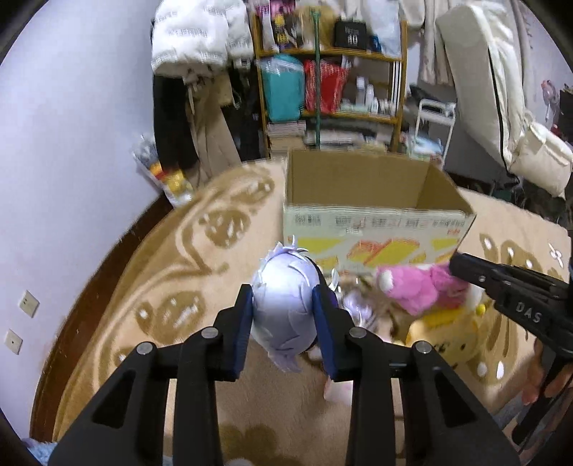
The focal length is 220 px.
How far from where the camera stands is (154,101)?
736mm

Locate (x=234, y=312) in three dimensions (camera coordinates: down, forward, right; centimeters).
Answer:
(3.4, 9.1, -2.1)

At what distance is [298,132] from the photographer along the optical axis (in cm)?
100.9

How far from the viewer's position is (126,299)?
11.27 inches

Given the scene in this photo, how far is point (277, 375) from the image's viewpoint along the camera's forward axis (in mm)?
201

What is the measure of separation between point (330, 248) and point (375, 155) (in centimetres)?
17.0

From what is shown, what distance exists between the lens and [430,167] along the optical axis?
0.296 m

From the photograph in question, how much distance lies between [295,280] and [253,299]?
0.024 meters

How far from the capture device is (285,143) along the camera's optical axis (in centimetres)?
105.5

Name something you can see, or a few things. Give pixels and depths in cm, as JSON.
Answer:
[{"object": "open cardboard box", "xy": [372, 229], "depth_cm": 21.9}, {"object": "plush doll", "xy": [285, 298], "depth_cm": 10.6}, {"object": "cluttered shelf", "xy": [330, 90], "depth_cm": 84.4}]

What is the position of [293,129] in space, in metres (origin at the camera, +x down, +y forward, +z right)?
(-0.509, 0.994, 0.048)

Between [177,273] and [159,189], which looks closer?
[177,273]

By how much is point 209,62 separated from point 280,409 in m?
0.898

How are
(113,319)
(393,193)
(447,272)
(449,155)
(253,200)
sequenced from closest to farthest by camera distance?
(447,272), (113,319), (393,193), (253,200), (449,155)

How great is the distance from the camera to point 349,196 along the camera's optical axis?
35.6cm

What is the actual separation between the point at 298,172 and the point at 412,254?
0.668 ft

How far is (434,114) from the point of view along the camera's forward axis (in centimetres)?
67.1

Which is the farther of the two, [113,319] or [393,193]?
[393,193]
